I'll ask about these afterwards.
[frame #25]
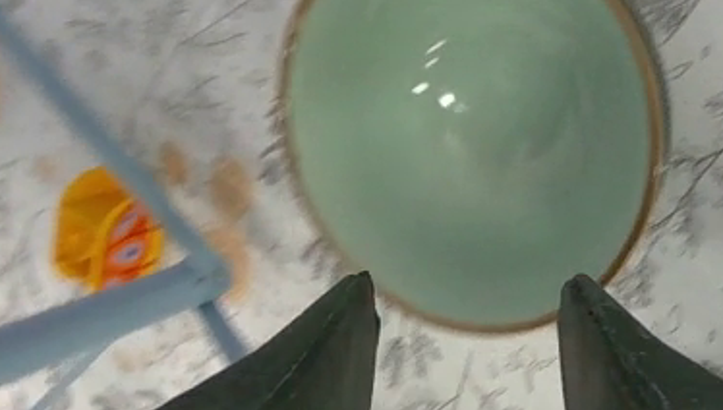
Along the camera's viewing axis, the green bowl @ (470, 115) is 0.264 metres out.
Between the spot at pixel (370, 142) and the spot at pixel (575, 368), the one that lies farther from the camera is the spot at pixel (370, 142).
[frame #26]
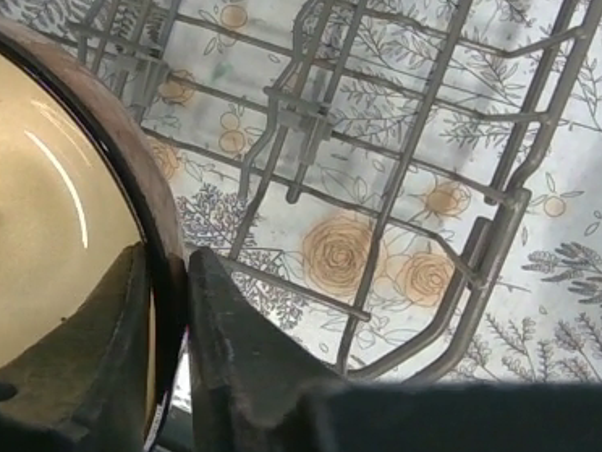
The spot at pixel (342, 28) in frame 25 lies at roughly 0.249 metres from the camera.
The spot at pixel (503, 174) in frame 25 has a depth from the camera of 0.262 metres.
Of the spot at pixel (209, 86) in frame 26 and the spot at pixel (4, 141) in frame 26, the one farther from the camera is the spot at pixel (209, 86) in frame 26.
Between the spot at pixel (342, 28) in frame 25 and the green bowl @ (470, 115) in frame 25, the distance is 0.049 metres.
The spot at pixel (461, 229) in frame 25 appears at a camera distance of 0.262 metres.
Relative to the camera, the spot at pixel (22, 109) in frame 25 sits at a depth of 0.490 metres.
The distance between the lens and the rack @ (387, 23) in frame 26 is 0.334 metres.
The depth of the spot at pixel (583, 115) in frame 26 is 0.338 metres.
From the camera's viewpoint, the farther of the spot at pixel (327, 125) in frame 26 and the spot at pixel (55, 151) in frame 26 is the spot at pixel (327, 125) in frame 26.
